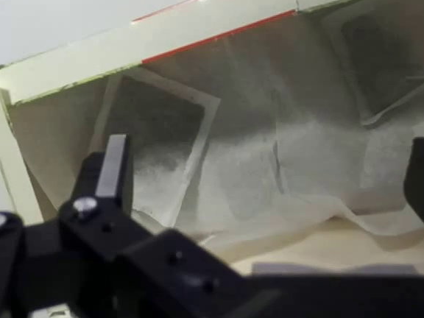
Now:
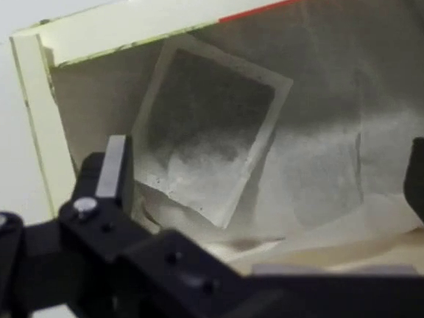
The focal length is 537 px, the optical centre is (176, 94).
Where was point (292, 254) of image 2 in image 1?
[229, 246]
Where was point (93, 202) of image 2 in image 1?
on the gripper
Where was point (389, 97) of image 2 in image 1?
[300, 109]
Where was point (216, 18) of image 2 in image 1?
[139, 60]
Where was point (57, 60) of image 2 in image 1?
[13, 100]
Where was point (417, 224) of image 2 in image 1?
[334, 215]
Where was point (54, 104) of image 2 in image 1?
[13, 137]
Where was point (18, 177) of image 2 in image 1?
[1, 188]
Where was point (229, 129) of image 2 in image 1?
[169, 143]
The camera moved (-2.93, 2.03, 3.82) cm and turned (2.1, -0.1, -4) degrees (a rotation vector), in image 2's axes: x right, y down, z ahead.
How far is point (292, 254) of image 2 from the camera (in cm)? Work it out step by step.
Same point in image 1: (229, 246)
Lens distortion: small
With the camera's turn undone = (229, 246) rotated by (-2.1, 0.1, 4) degrees = (219, 271)
Shift in x = 219 - 292 = -73 px
Pixels from centre = 219 - 176 = 43 px
Depth = (focal length · move right - pixels from centre · move ahead) / shift = (537 · (-2.93) - 43 · 3.82) / (-73) = (-1573.41 - 164.26) / (-73) = -1737.67 / (-73) = 23.8 cm
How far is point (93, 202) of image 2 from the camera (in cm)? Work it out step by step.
Same point in image 1: it moves with the camera, so can't triangulate
Depth by eye ≈ 11.7 cm
